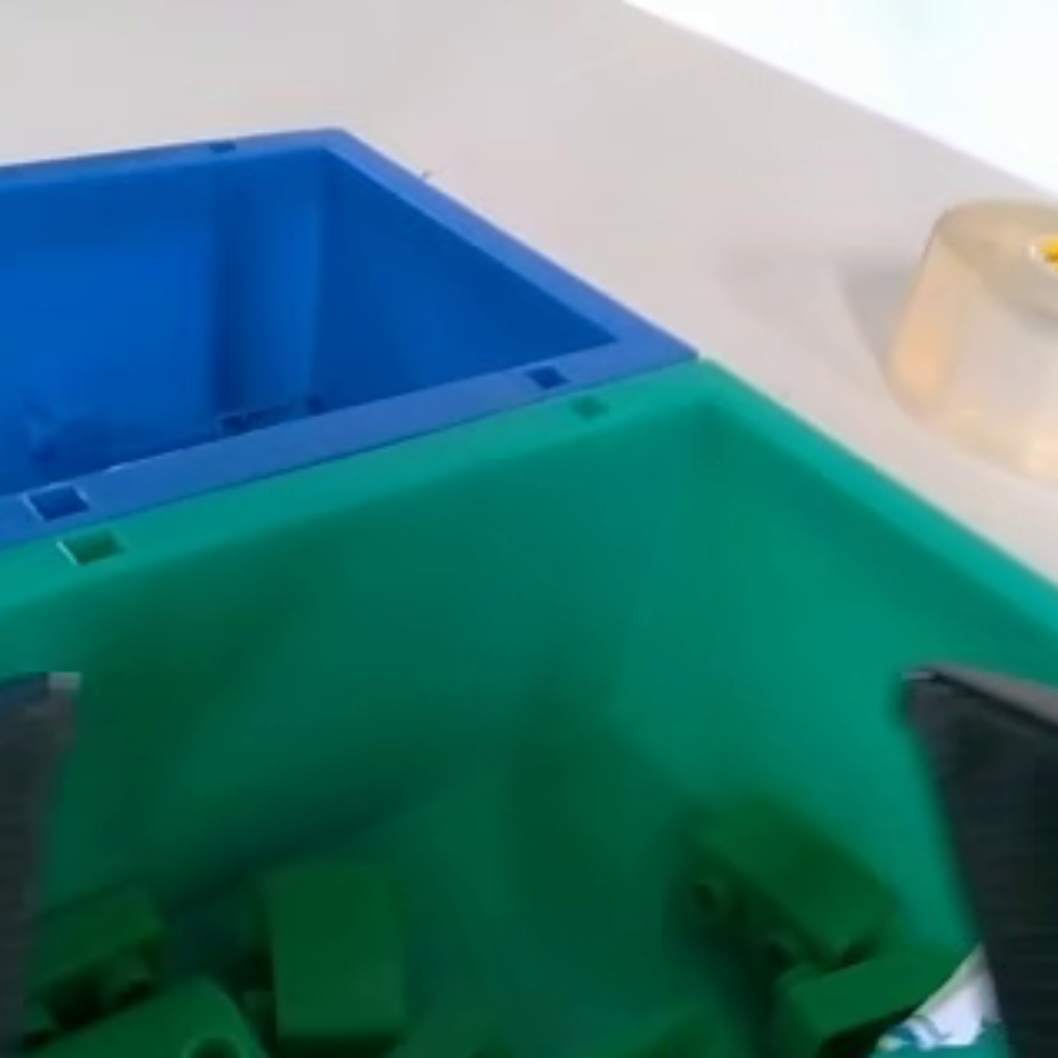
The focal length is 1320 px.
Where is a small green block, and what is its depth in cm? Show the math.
Position in the image: (770, 883)
Edges: (703, 822), (856, 955)
Span in pixels = √((856 - 703)² + (955 - 822)²) = 203 px
Actual span ≈ 3.7 cm
Distance = focal length × actual span / span in pixels = 1320 × 3.7 / 203 = 24.1 cm
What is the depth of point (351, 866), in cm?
22.0
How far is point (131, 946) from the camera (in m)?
0.200
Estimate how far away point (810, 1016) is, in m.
0.206
